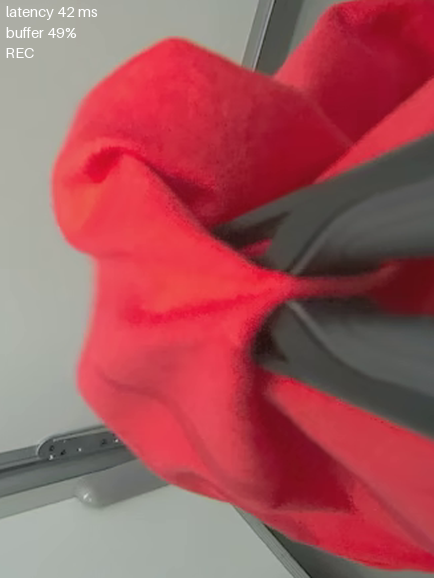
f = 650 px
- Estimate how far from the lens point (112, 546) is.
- The distance between the lens and point (112, 546) is 658 millimeters.
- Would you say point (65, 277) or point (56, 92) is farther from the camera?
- Comparing point (65, 277) with point (56, 92), the object at greater depth is point (65, 277).
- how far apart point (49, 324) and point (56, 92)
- A straight line from point (49, 324) to point (56, 92) would be 245 millimeters long.
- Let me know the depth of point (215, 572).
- Seen from the camera, point (215, 572) lies at a depth of 671 millimeters.
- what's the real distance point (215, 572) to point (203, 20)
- The distance of point (215, 572) from point (203, 20) is about 553 millimeters.
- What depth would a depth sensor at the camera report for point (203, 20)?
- The camera sees point (203, 20) at a depth of 634 millimeters.
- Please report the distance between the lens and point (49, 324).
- The camera is separated from point (49, 324) by 689 millimeters.
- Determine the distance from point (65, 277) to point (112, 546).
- The segment joining point (65, 277) and point (112, 546) has a length of 286 millimeters.
